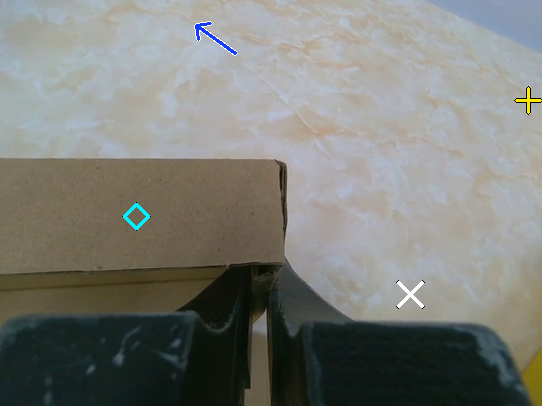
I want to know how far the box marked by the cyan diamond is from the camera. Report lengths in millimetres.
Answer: 87
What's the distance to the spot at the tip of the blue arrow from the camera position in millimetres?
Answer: 300
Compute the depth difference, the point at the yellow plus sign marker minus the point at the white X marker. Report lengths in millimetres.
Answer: 114
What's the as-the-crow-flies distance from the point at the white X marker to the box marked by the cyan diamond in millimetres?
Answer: 203
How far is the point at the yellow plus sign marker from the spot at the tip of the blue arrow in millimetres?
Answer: 343
